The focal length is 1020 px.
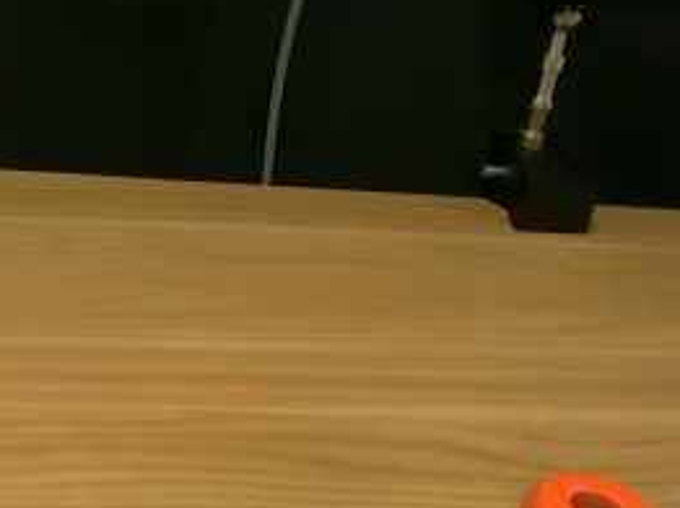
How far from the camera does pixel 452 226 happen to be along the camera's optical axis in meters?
0.611

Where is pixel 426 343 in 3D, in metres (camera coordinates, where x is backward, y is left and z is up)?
(-0.478, -0.038, -0.042)

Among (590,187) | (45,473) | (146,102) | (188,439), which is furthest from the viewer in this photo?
(146,102)

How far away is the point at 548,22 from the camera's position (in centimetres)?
63.0

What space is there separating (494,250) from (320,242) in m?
0.099

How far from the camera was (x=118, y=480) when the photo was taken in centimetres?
34.5

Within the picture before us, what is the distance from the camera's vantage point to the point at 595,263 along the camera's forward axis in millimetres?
593

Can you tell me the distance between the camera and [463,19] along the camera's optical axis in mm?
718

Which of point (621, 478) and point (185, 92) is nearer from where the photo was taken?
point (621, 478)

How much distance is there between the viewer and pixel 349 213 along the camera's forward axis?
604mm

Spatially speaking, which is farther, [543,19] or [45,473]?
[543,19]

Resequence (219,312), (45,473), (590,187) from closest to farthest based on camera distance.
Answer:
(45,473) < (219,312) < (590,187)

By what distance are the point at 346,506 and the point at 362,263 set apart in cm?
20.7

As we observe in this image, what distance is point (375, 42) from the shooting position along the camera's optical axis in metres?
0.712

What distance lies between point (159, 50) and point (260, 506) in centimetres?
41.4

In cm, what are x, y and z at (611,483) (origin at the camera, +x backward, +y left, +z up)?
(-36.3, -9.2, -7.9)

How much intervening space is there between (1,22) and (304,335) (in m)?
0.336

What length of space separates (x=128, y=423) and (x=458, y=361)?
0.160m

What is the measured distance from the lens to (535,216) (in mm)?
621

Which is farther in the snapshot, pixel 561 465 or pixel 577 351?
pixel 577 351

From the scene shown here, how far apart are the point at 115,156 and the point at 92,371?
1.078 feet

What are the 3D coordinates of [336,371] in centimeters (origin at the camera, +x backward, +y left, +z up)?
(-43.9, 0.2, -5.1)

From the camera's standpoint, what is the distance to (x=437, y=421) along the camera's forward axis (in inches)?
16.46
